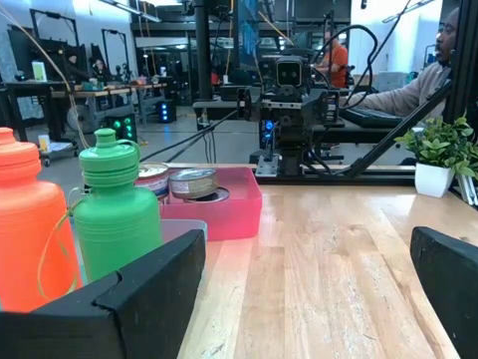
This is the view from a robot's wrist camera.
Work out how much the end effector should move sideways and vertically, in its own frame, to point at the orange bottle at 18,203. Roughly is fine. left by 24 cm, down by 6 cm
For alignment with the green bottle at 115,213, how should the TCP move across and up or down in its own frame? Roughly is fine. left by 15 cm, down by 6 cm
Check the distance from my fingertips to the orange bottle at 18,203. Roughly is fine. 30 cm
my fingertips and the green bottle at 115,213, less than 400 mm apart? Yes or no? yes
